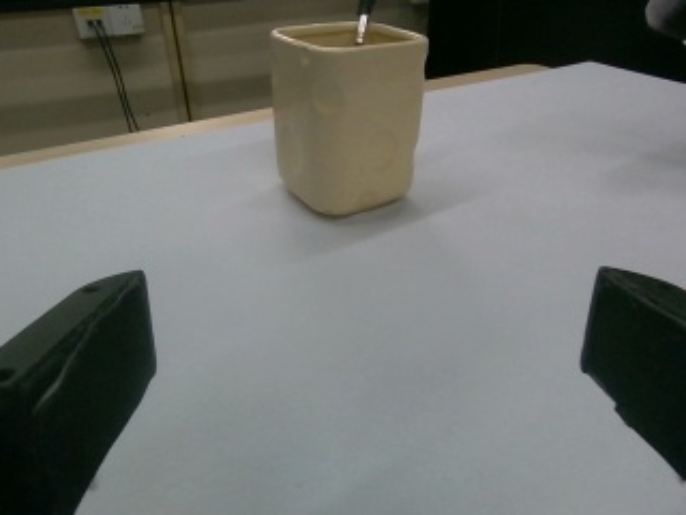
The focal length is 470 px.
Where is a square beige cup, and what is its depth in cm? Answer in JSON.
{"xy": [346, 84], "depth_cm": 26.0}
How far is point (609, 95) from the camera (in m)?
0.54
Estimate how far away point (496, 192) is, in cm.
35.0
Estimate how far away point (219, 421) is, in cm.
18.9
